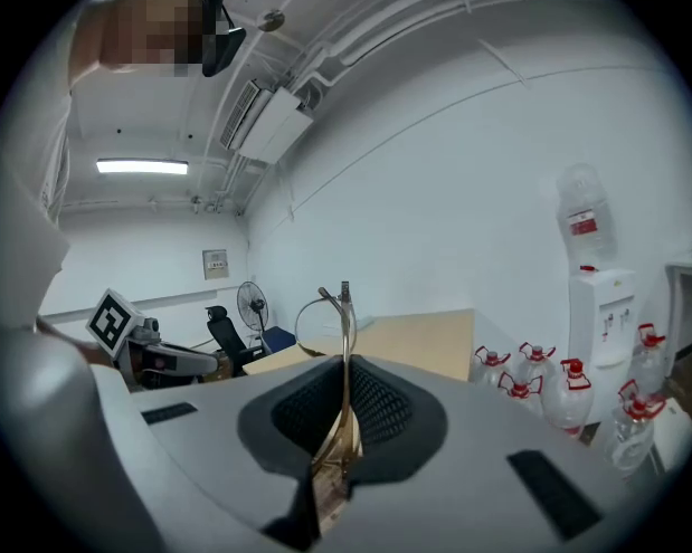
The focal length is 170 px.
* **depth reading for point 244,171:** 2.2m
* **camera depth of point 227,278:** 2.9m
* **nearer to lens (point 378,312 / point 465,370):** point 465,370
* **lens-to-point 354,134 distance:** 1.3m
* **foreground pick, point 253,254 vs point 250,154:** point 250,154
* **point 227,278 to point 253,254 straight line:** 0.7m
